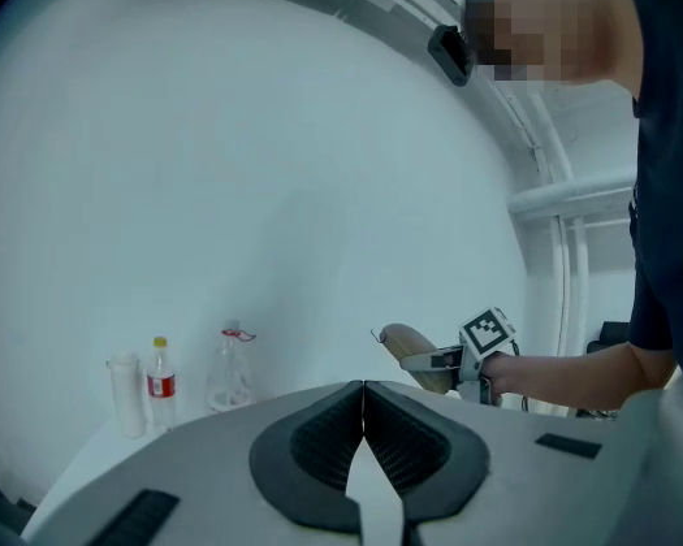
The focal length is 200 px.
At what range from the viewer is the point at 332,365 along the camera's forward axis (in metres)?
0.539

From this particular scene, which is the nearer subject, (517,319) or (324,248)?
(324,248)

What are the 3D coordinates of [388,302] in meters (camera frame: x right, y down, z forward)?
(0.159, 0.100, 0.648)

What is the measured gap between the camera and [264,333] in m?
0.469

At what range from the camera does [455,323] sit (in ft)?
2.684

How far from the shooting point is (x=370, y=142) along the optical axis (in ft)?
2.212

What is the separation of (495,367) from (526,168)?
237.5 cm

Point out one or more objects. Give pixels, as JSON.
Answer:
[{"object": "case", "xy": [406, 345]}]

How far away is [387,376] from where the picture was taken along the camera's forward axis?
62.1 centimetres

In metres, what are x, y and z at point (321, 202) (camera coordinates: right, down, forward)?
(-0.059, -0.210, 0.569)

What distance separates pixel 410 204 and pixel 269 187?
1.715 ft

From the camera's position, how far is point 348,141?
631 mm

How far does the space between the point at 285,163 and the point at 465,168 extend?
1.073m

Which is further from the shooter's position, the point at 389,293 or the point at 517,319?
the point at 517,319

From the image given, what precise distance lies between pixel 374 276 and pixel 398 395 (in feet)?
1.803

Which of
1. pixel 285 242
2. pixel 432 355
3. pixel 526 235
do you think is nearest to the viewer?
pixel 432 355

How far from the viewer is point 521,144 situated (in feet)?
4.683

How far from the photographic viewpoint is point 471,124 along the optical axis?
1.159 m
